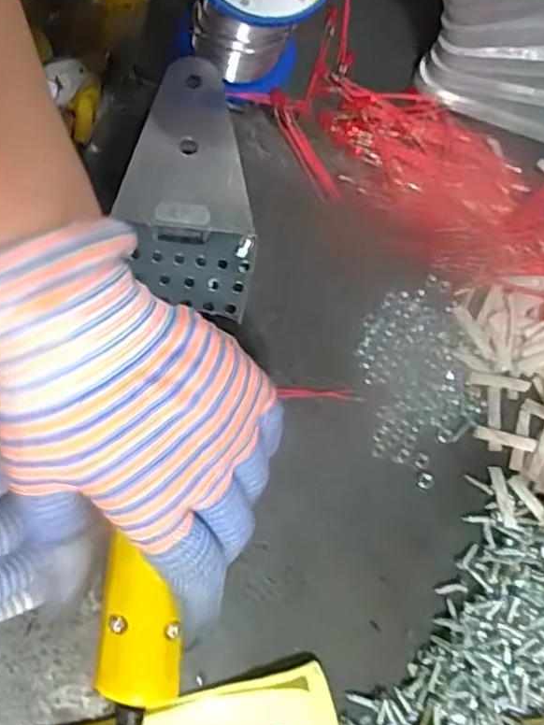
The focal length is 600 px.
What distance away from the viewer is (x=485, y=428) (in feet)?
1.08

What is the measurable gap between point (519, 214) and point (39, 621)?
311 mm

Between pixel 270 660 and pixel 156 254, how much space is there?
19.1cm

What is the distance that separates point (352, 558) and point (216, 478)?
0.12 m

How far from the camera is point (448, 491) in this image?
0.32 metres

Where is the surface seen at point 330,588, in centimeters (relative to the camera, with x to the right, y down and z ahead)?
(2.1, 10.3, 29.9)

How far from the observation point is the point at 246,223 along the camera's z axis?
28.2 centimetres

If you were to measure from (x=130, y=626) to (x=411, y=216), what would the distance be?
24.2 cm

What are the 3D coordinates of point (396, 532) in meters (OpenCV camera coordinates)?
(0.052, 0.078, 0.311)

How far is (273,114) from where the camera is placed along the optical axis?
1.081 feet

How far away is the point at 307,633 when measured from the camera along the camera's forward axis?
29.3cm

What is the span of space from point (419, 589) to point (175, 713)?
126mm

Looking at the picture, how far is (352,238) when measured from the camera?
1.077ft

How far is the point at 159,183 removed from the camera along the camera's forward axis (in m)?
0.28

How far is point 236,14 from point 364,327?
160 millimetres

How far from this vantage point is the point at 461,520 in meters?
0.32

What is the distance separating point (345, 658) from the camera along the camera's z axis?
0.973ft

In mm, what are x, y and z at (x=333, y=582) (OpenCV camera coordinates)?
(23, 101, 300)
